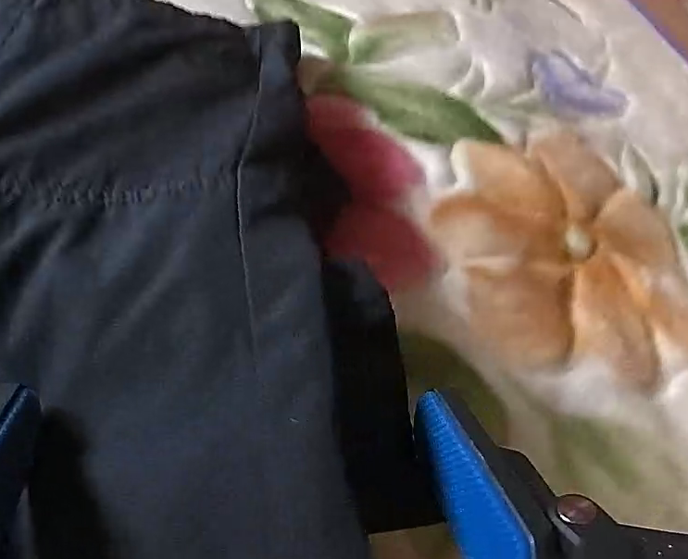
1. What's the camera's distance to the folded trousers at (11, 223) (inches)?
about 6.3 inches
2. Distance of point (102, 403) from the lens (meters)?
about 0.130 meters
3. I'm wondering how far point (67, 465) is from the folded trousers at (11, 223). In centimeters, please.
about 8.6 centimeters
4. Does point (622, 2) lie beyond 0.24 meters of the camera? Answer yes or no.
yes
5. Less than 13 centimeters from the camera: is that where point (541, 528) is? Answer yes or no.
yes
